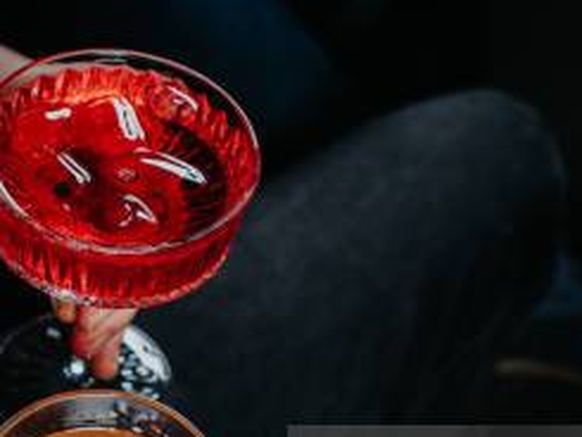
- 3D distance between the red cocktail @ (108, 198) and the glass base @ (65, 371) (millimeters): 151
